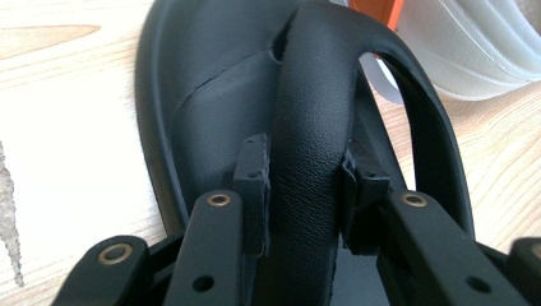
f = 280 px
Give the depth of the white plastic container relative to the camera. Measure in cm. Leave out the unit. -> 14.4
